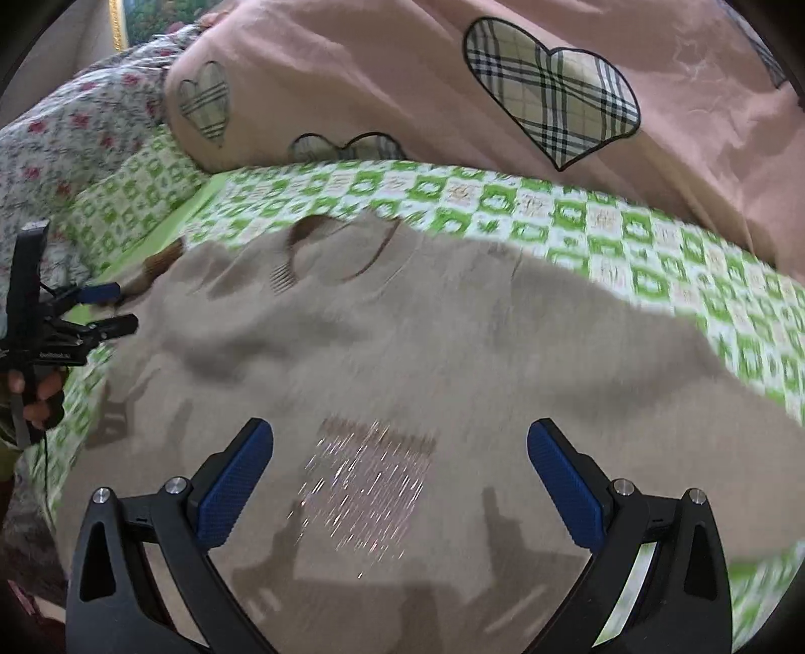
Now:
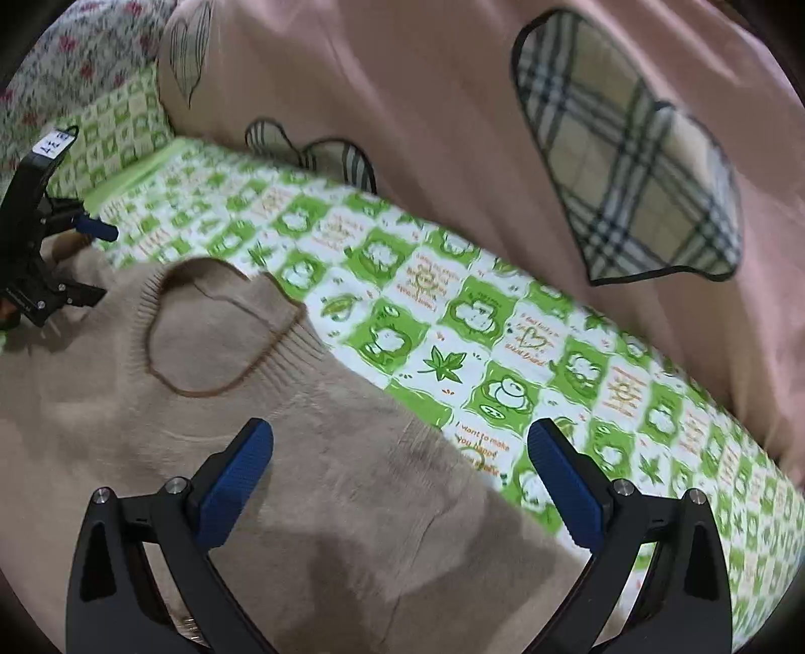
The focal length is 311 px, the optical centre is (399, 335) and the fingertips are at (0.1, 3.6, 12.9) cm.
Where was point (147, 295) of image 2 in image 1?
[277, 249]
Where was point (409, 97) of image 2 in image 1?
[411, 95]
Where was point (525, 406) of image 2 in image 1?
[542, 235]
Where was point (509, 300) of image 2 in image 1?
[512, 190]
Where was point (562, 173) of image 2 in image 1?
[514, 111]
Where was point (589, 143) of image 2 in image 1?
[524, 88]
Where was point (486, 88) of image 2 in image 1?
[455, 76]
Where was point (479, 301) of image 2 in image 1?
[495, 194]
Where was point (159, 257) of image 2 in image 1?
[267, 233]
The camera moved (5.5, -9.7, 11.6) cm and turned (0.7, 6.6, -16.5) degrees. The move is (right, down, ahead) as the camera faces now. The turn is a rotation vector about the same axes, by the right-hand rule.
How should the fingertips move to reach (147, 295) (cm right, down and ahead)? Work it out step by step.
In image 1: (277, 249)
Lens distortion: too large to triangulate
Estimated depth: about 17.6 cm
Right of the camera: about -19.1 cm
Down from the camera: about -3.0 cm
From the fingertips = (right, down, depth) - fingertips = (-19.1, -3.0, 17.6) - (0.1, 3.6, 12.9) = (-19.2, -6.6, 4.7) cm
If I closed now, would that point be between the fingertips? no
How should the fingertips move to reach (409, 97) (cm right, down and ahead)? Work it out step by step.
In image 1: (411, 95)
Lens distortion: too large to triangulate
Estimated depth: about 16.8 cm
Right of the camera: about 0.7 cm
Down from the camera: about -16.4 cm
From the fingertips = (right, down, depth) - fingertips = (0.7, -16.4, 16.8) - (0.1, 3.6, 12.9) = (0.6, -20.0, 3.9) cm
If I closed now, would that point be between the fingertips? no
